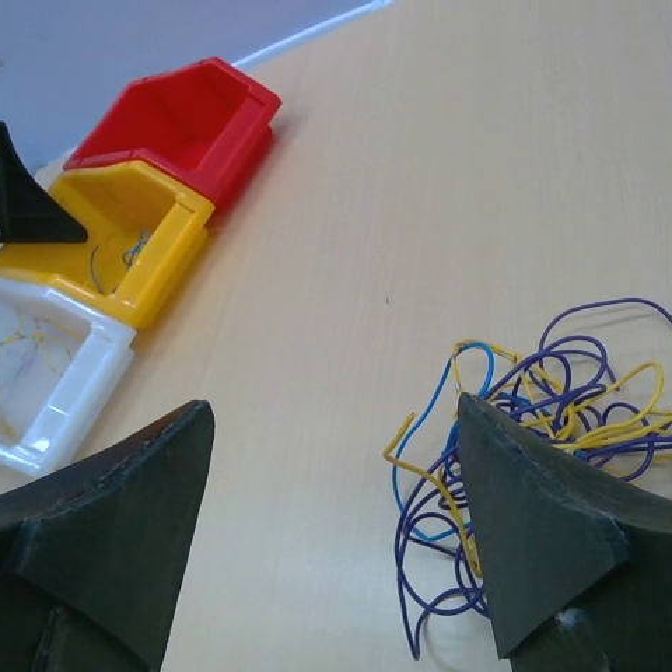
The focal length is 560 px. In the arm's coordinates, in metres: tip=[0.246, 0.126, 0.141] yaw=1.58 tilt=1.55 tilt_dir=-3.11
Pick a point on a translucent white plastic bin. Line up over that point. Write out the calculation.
Translucent white plastic bin: pixel (86, 385)
Where the gripper would land: (484, 541)
Error right in the image ≈ -0.257 m
Error up in the image ≈ 0.139 m
Image right, in the arm's axes = (cos(yaw), sin(yaw)) = (cos(1.58), sin(1.58)) = (-0.009, 1.000)
Image up, in the arm's axes = (-sin(yaw), cos(yaw)) = (-1.000, -0.009)
Move = error right · image right + error up · image up = -0.257 · (-0.009, 1.000) + 0.139 · (-1.000, -0.009) = (-0.137, -0.258) m
New position = tip + move = (0.246, 0.126) + (-0.137, -0.258) = (0.109, -0.132) m
Distance to move = √((-0.137)² + (-0.258)²) = 0.292 m
Lined up before the move (within 0.02 m)? 0.292 ≥ 0.02, so no
